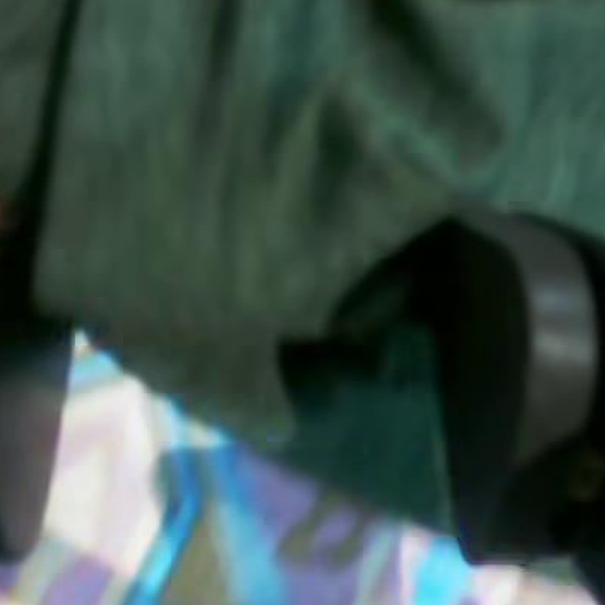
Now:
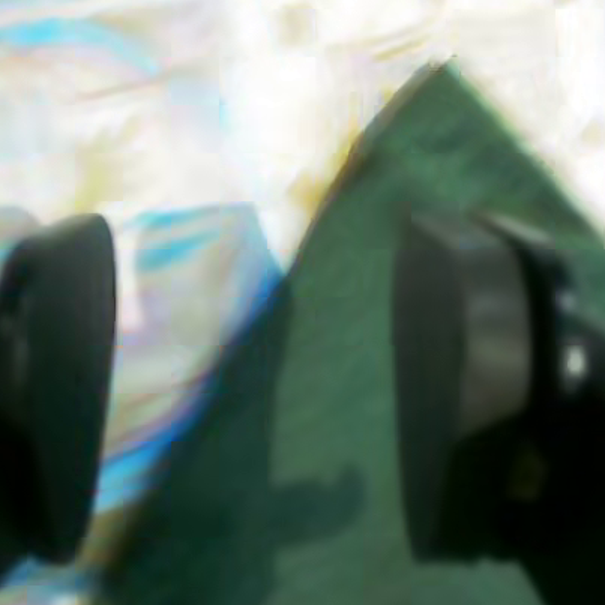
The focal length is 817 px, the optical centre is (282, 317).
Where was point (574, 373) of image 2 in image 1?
on the gripper
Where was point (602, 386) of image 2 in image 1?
on the gripper
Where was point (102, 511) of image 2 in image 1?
out of view
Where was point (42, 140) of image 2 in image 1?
out of view
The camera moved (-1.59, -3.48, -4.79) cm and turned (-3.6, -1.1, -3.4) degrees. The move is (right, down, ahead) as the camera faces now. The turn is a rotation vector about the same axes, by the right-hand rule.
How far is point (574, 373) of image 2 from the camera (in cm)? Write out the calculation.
Match in image 1: it moves with the camera, so can't triangulate
Depth by eye ~ 8.0 cm
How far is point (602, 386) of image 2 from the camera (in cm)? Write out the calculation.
Match in image 1: it moves with the camera, so can't triangulate
Depth by eye ~ 8.0 cm
